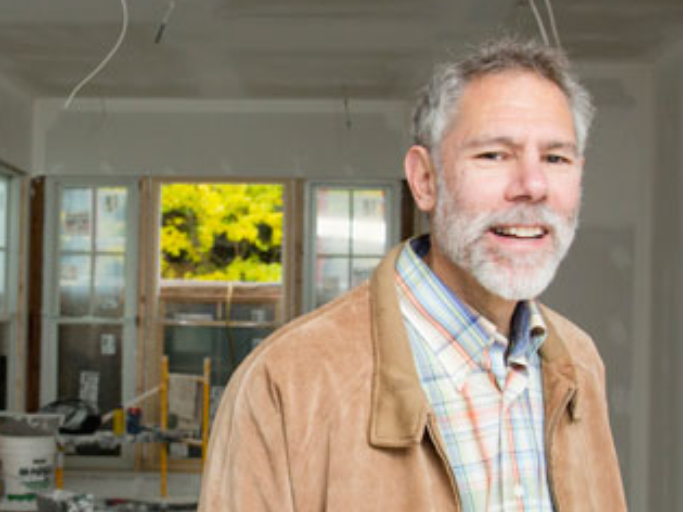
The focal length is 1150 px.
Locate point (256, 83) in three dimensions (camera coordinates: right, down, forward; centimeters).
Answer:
(-47, -98, 671)

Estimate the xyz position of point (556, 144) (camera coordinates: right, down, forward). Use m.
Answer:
(0.27, -0.14, 1.46)

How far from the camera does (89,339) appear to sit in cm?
758

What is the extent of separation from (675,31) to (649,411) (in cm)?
188

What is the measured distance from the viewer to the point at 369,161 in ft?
23.7

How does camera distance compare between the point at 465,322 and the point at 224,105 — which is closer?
the point at 465,322

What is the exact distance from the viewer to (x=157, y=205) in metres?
7.54

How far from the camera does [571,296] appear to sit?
231 inches

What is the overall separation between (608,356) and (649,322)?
0.28m

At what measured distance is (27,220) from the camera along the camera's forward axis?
7322 mm

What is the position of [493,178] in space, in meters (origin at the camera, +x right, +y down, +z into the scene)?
(0.19, -0.10, 1.45)

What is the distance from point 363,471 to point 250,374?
19 cm

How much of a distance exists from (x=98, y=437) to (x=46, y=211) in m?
1.62

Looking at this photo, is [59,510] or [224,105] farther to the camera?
[224,105]

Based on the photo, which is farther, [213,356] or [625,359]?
[213,356]

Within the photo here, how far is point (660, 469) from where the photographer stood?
5.43 m

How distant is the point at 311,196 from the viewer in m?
7.27

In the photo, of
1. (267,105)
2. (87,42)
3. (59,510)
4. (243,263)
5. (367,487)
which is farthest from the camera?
(243,263)

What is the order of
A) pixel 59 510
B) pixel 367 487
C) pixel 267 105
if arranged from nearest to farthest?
pixel 367 487, pixel 59 510, pixel 267 105

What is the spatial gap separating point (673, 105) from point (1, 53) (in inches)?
131

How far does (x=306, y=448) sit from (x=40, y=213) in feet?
20.5

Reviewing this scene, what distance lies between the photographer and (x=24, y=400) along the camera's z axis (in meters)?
7.32

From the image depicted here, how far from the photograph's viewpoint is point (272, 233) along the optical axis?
15.2 m
